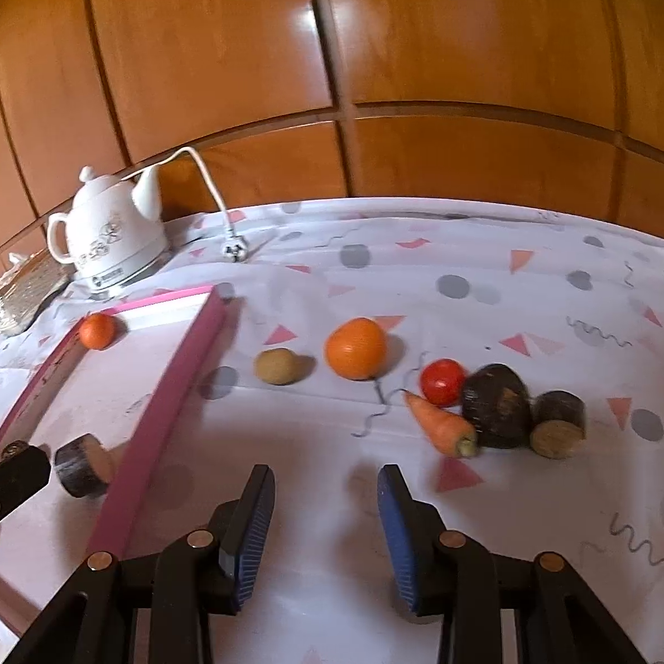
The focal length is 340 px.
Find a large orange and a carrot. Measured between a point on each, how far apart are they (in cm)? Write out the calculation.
Large orange: pixel (355, 348), depth ≈ 20.5 cm
Carrot: pixel (451, 434), depth ≈ 16.2 cm
Difference across the image ≈ 6.4 cm
Depth difference = 20.5 − 16.2 = 4.3 cm
Straight-line distance = √(difference across the image² + depth difference²) = √(6.4² + 4.3²) = 7.7 cm
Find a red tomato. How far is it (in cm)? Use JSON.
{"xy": [442, 378], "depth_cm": 18.8}
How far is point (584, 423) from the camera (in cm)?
14.2
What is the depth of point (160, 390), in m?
0.20
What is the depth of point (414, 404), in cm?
19.5
